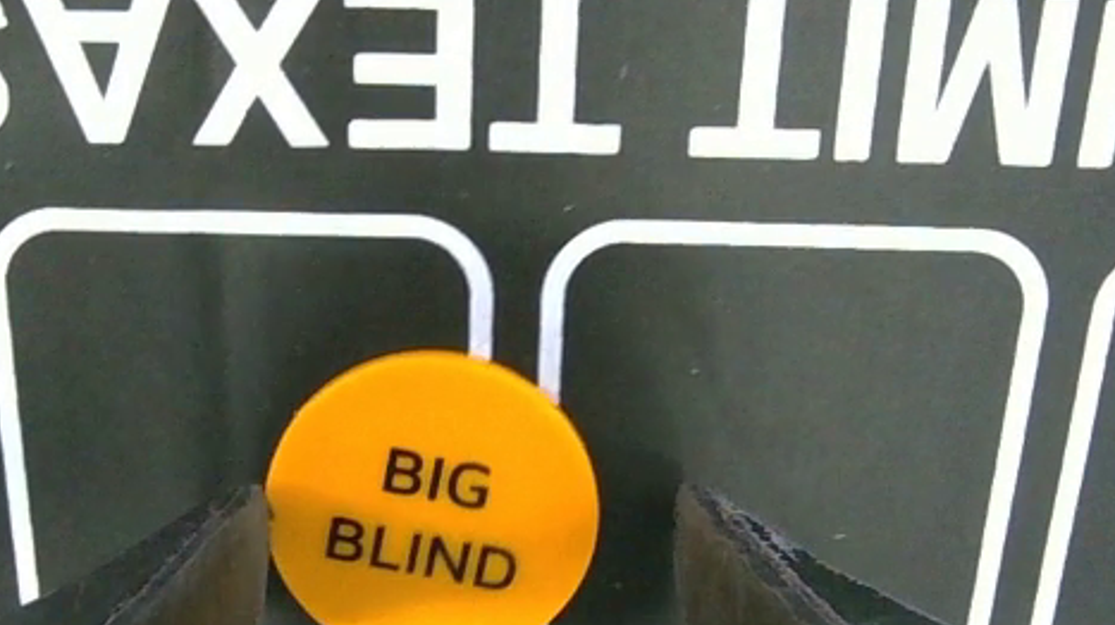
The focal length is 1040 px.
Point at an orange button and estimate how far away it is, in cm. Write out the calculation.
Position in the image: (435, 506)
Endpoints: (273, 508), (598, 508)
Size in pixels = 598 − 273 = 325 px
True size ≈ 4.6 cm
Distance = focal length × true size ÷ size in pixels = 1040 × 4.6 ÷ 325 = 14.7 cm
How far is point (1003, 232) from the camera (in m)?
0.143
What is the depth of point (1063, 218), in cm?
14.3
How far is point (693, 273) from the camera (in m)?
0.145
